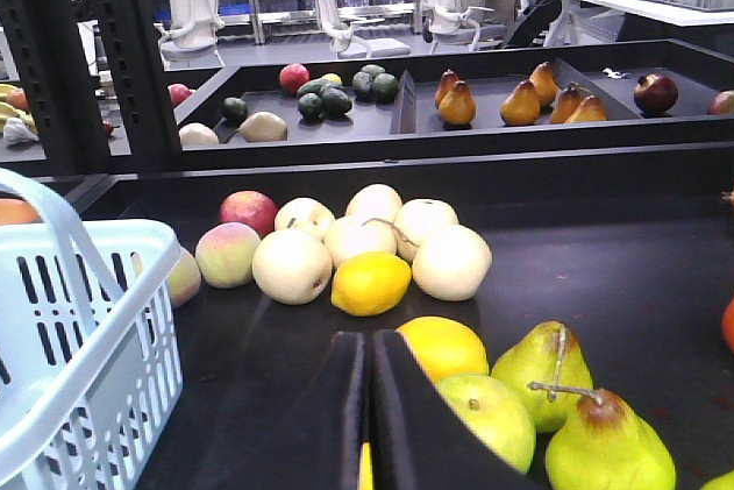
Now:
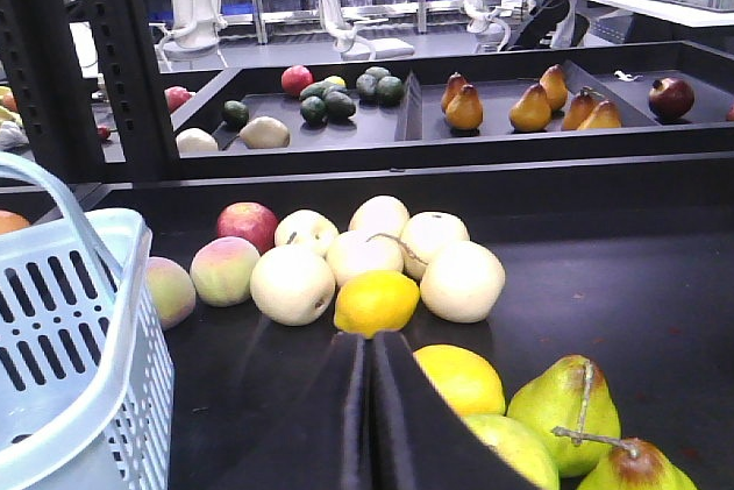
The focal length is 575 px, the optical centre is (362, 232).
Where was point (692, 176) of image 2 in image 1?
[672, 165]
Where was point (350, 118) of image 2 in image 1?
[346, 113]
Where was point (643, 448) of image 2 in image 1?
[608, 397]
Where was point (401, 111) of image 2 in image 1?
[396, 106]
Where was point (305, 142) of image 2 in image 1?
[303, 136]
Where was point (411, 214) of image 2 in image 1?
[403, 201]
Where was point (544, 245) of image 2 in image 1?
[531, 230]
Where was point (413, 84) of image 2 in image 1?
[408, 81]
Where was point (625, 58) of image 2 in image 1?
[613, 56]
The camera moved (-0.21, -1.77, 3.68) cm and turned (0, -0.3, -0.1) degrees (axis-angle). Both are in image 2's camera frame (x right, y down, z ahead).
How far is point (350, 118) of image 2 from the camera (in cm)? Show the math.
Match in image 1: (346, 113)
Lens distortion: small
Without the rotation = (346, 113) rotated by (0, 0.3, 0.1) degrees = (349, 113)
Shift in y = 113 − 118 = -5 px, too small to triangulate
Estimated depth ≈ 130.4 cm
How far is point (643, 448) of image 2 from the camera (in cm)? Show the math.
Match in image 1: (608, 397)
Lens distortion: small
Without the rotation = (608, 397) rotated by (0, 0.3, 0.1) degrees = (611, 398)
Shift in y = 398 − 448 = -50 px
Pixels from centre = 398 − 232 = 166 px
Depth = (focal length × move down − pixels from centre × move ahead) / shift = (575 × (-1.77) − 166 × 3.68) / (-50) = (-1017.75 − 610.88) / (-50) = -1628.63 / (-50) = 32.6 cm
